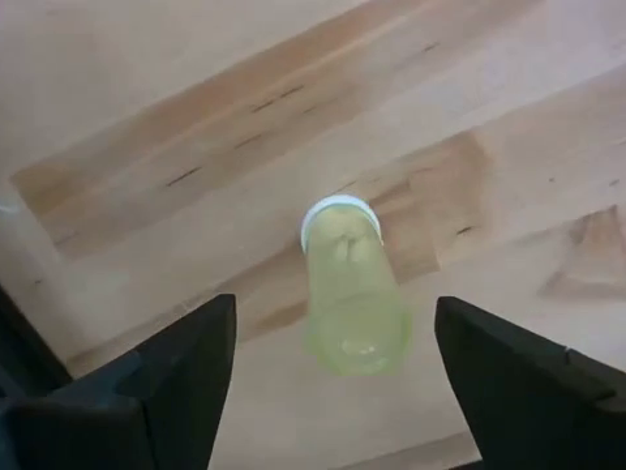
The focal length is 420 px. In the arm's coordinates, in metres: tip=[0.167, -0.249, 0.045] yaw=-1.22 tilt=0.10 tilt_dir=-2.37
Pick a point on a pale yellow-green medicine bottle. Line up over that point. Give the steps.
Pale yellow-green medicine bottle: pixel (357, 311)
Spot straight below the gripper: (338, 312)
Error right in the image ≈ 0.002 m
Error up in the image ≈ 0.009 m
Image right, in the arm's axes = (cos(yaw), sin(yaw)) = (cos(-1.22), sin(-1.22)) = (0.344, -0.939)
Image up, in the arm's axes = (-sin(yaw), cos(yaw)) = (0.939, 0.344)
Move = error right * image right + error up * image up = 0.002 * (0.344, -0.939) + 0.009 * (0.939, 0.344) = (0.009, 0.001) m
New position = tip + move = (0.167, -0.249) + (0.009, 0.001) = (0.176, -0.248) m
Distance to move = sqrt(0.009^2 + 0.001^2) = 0.009 m
Already lined up (within 0.02 m)? 0.009 < 0.02, so yes
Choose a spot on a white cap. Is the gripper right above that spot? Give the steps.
White cap: pixel (341, 200)
Spot straight below the gripper: (338, 312)
Error right in the image ≈ 0.005 m
Error up in the image ≈ 0.015 m
Image right, in the arm's axes = (cos(yaw), sin(yaw)) = (cos(-1.22), sin(-1.22)) = (0.344, -0.939)
Image up, in the arm's axes = (-sin(yaw), cos(yaw)) = (0.939, 0.344)
Move = error right * image right + error up * image up = 0.005 * (0.344, -0.939) + 0.015 * (0.939, 0.344) = (0.016, 0.000) m
New position = tip + move = (0.167, -0.249) + (0.016, 0.000) = (0.183, -0.249) m
Distance to move = sqrt(0.016^2 + 0.000^2) = 0.016 m
Lined up (within 0.02 m)? 0.016 < 0.02, so yes
